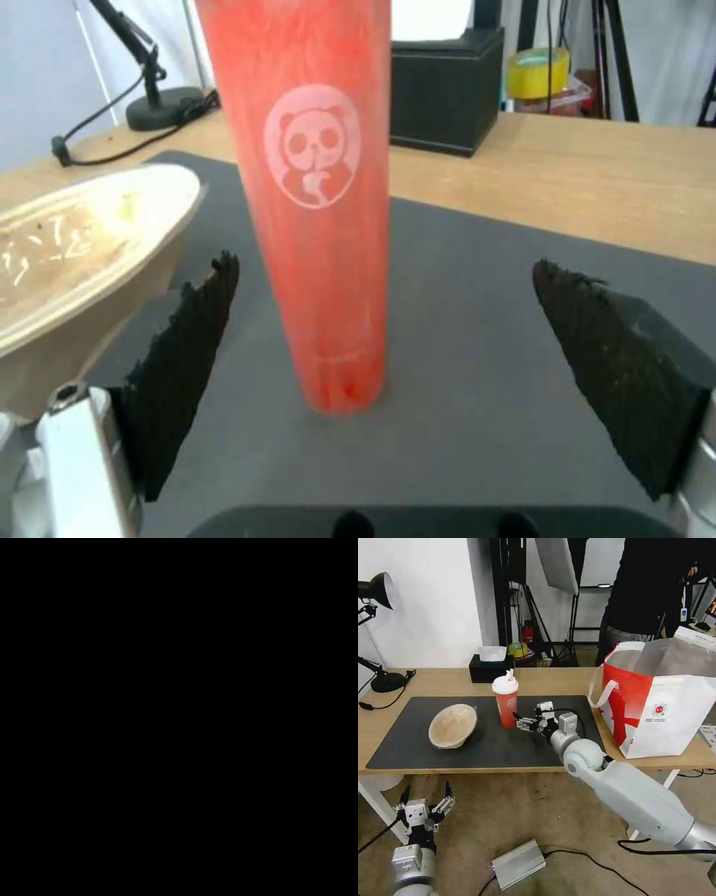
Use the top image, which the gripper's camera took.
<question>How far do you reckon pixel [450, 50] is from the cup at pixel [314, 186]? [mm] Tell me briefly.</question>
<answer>Straight-line distance, pixel [450, 50] to the cup at pixel [314, 186]: 322 millimetres.</answer>
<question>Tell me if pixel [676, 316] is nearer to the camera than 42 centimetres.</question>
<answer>Yes.</answer>
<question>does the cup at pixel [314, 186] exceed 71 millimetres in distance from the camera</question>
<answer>Yes.</answer>
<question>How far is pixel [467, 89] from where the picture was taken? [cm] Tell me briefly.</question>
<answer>The distance between the lens and pixel [467, 89] is 39.7 centimetres.</answer>
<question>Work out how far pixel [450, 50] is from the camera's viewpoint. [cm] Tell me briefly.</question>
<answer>The z-distance from the camera to pixel [450, 50] is 39.1 centimetres.</answer>
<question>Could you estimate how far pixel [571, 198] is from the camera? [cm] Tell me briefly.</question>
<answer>The camera sees pixel [571, 198] at a depth of 34.5 centimetres.</answer>
